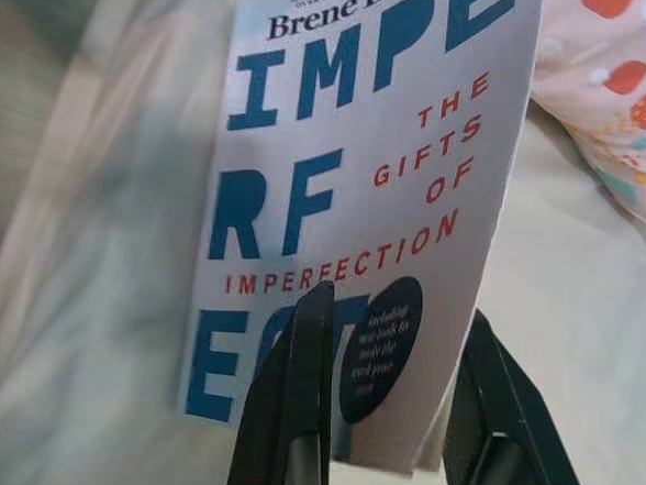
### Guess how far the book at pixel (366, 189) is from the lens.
14.0 cm.

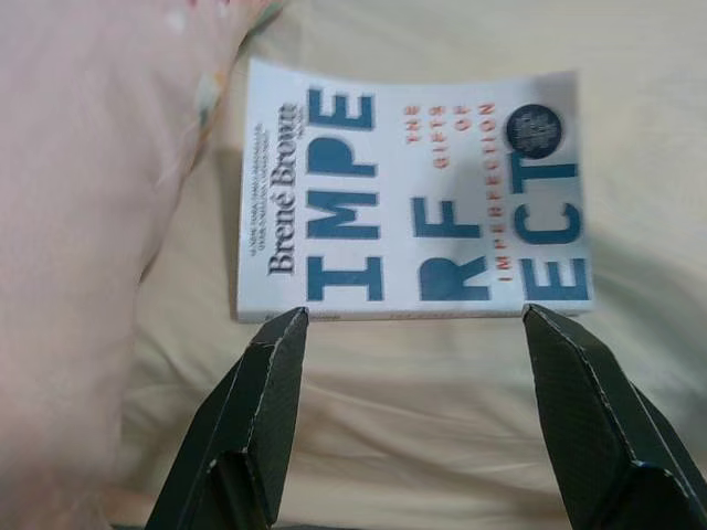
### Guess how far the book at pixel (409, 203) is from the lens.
24.7 cm.

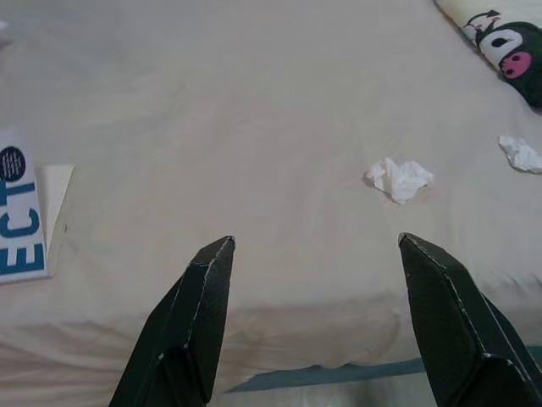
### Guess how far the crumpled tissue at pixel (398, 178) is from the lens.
37.7 cm.

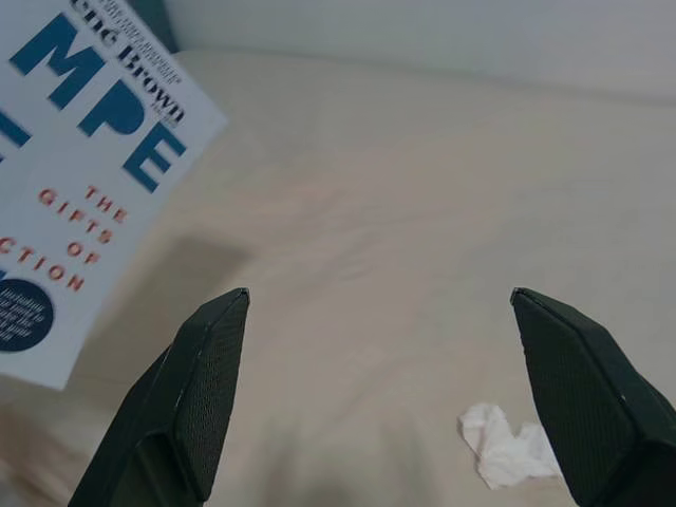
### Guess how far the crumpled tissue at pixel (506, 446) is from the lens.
29.3 cm.

